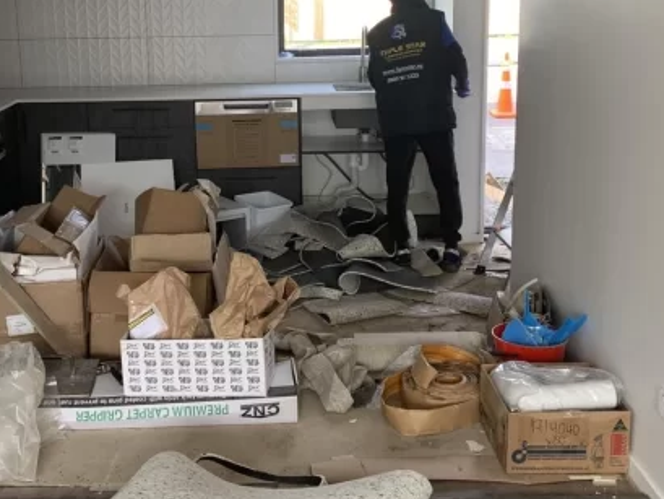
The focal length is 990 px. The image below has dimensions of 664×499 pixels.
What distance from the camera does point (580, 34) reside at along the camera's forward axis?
3.48 meters

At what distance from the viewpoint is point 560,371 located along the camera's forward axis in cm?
329

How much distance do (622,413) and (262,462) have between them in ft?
3.65

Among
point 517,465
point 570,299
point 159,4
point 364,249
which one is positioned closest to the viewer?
point 517,465

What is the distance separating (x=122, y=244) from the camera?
435cm

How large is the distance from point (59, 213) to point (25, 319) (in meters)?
0.61

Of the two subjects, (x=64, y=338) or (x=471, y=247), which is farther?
(x=471, y=247)

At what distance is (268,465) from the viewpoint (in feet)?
10.5

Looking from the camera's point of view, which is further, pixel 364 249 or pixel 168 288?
pixel 364 249

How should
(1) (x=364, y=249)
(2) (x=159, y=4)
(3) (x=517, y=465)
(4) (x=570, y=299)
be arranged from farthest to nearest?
(2) (x=159, y=4)
(1) (x=364, y=249)
(4) (x=570, y=299)
(3) (x=517, y=465)

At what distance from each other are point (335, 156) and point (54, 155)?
5.86 feet

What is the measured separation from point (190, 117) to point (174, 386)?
259cm

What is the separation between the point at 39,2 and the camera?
601 centimetres

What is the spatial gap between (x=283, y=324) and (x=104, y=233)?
3.75ft

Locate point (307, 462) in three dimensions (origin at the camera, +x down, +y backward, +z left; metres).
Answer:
(0.68, -3.24, 0.08)

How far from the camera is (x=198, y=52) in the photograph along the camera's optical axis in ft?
20.2

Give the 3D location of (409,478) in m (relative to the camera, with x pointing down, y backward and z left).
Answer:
(0.59, -2.64, -0.20)

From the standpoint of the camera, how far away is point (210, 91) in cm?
580

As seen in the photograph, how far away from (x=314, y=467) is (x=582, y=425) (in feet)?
2.69

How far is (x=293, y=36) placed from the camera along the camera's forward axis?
6.32m

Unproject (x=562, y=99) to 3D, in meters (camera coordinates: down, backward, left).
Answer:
(-0.55, -3.70, -0.85)

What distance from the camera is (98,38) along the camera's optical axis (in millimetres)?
6078

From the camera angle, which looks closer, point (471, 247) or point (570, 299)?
point (570, 299)
